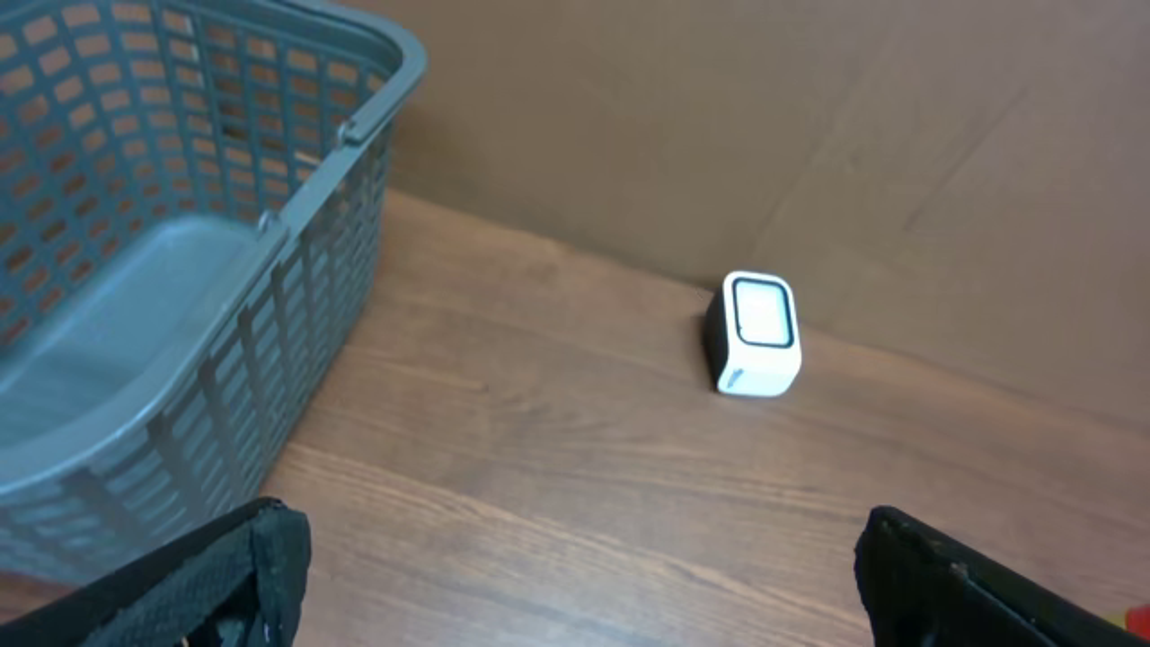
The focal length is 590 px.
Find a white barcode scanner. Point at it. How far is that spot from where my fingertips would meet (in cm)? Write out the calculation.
Where the fingertips would meet: at (572, 532), depth ≈ 9.5 cm
White barcode scanner: at (751, 347), depth ≈ 63.6 cm
Forward = object depth - fingertip depth = 63.6 - 9.5 = 54.1 cm
Right of the fingertips ≈ 19.0 cm
Down from the fingertips ≈ -0.9 cm
Distance = √(forward² + right² + down²) = √(54.1² + 19.0² + (-0.9)²) = 57.3 cm
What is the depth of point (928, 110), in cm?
56.5
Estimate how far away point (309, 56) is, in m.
0.483
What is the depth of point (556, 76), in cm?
62.2
